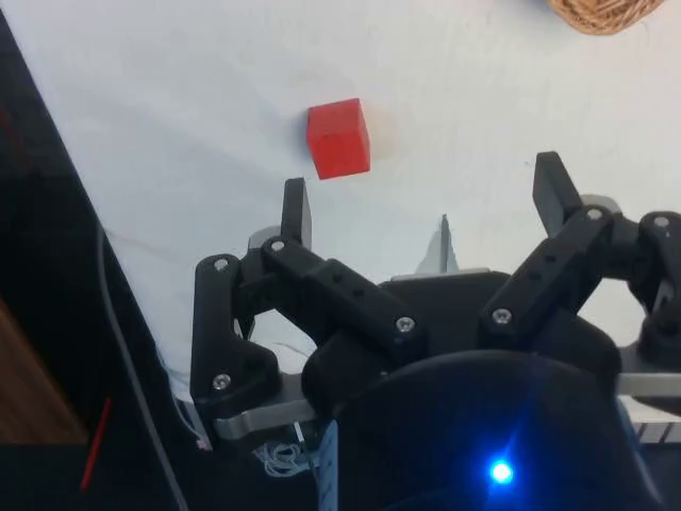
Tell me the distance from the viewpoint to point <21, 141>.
That's 155.5 cm.
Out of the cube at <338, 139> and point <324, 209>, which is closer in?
The cube at <338, 139> is nearer the lens.
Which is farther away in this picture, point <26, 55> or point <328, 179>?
The more distant is point <328, 179>.
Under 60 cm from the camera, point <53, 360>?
no
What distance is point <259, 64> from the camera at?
The camera is 57.9 cm from point <259, 64>.
